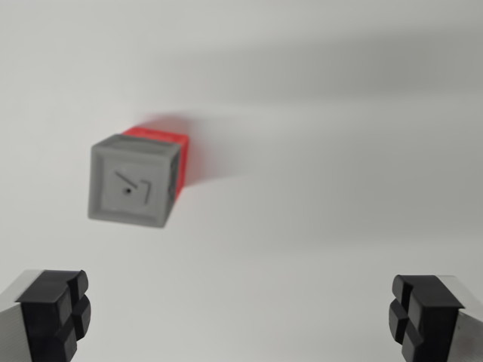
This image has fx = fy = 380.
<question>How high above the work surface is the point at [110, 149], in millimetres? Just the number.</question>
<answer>104</answer>
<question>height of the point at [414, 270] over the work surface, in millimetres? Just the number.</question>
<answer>0</answer>
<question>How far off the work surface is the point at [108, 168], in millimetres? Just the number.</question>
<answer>105</answer>
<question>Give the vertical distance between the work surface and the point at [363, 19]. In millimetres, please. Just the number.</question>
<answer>0</answer>
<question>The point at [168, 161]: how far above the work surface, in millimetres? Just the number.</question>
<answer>104</answer>
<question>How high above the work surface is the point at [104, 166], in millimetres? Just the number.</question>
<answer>105</answer>
